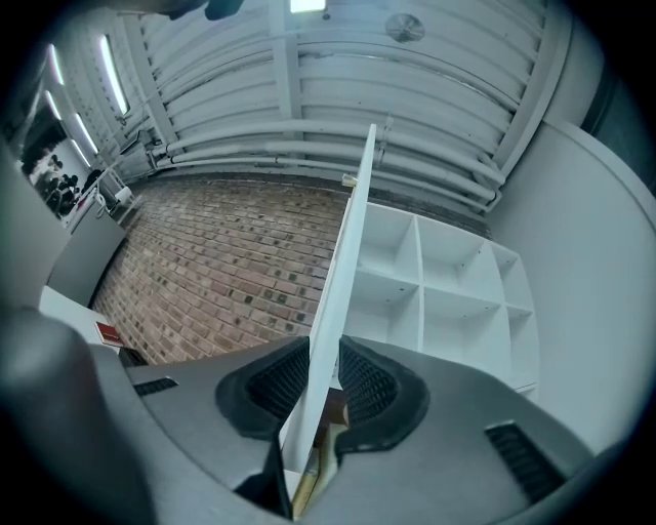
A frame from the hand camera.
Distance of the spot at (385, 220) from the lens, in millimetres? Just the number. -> 649
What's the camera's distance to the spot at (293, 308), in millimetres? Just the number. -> 696
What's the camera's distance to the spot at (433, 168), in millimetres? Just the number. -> 882
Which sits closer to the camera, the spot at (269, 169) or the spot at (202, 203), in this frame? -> spot at (202, 203)
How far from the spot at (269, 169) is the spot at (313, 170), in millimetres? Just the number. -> 442
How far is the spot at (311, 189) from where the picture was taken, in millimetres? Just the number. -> 1164
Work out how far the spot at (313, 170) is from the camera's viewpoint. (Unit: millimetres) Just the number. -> 1275
